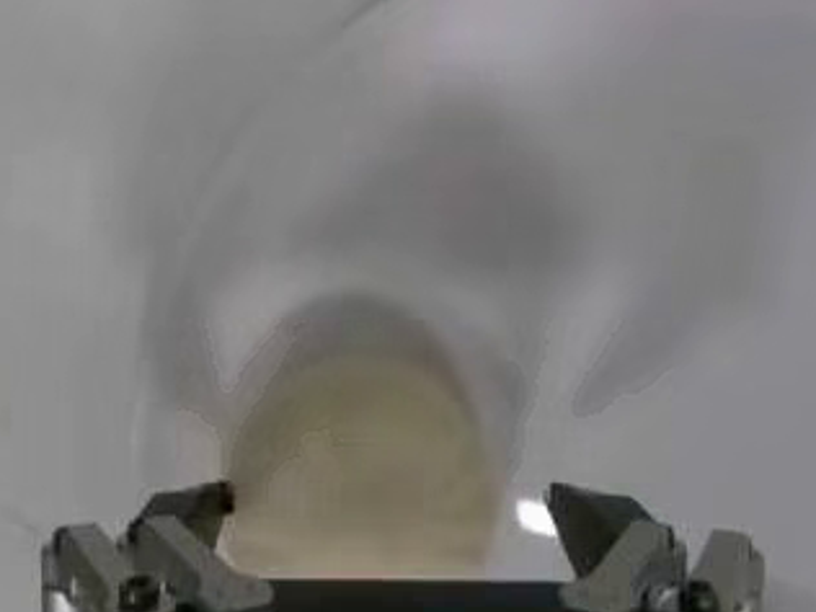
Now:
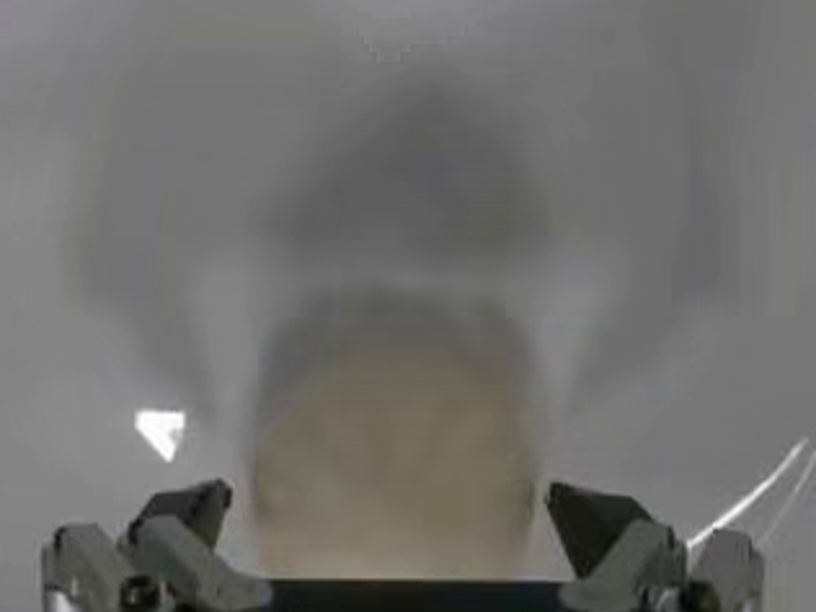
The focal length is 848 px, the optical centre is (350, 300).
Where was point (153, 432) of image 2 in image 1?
out of view
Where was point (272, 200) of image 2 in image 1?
[604, 480]
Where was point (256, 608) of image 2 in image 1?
on the gripper
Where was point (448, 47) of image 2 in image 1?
[784, 344]
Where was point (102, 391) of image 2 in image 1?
out of view
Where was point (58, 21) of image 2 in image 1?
[416, 305]
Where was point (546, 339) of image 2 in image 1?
out of view
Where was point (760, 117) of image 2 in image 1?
out of view
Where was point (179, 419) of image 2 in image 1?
out of view
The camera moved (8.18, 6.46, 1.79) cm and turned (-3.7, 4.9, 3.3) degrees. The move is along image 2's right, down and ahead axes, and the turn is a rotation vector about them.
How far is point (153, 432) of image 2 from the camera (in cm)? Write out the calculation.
Match in image 1: out of view, so can't triangulate
Estimated depth ≈ 25.6 cm
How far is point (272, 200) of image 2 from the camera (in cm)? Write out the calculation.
Match in image 1: (604, 480)
Lens distortion: small
Corrected for the turn = (604, 480) rotated by (3.7, -4.9, -3.3) degrees = (532, 408)
Shift in x = 532 - 272 = 260 px
Pixels from centre = 532 - 350 = 182 px
Depth = (focal length × move right - pixels from centre × move ahead) / shift = (848 × 8.18 - 182 × 1.79) / 260 = (6936.64 - 325.78) / 260 = 6610.86 / 260 = 25.4 cm
